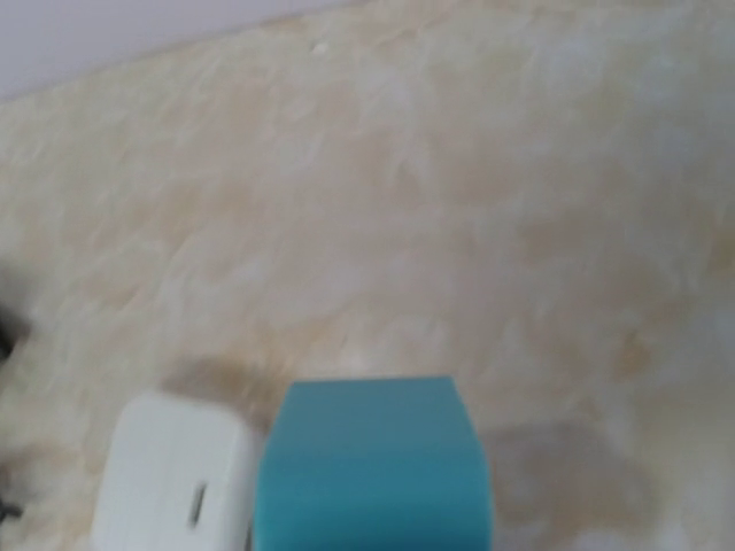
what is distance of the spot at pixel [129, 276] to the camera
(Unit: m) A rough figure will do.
0.24 meters
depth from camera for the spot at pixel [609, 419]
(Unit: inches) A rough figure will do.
7 inches
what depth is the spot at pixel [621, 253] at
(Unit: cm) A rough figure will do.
18 centimeters
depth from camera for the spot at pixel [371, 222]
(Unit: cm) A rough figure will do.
21 centimeters
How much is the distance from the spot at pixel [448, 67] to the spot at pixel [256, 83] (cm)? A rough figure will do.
9 centimeters
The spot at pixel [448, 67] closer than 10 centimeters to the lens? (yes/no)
no
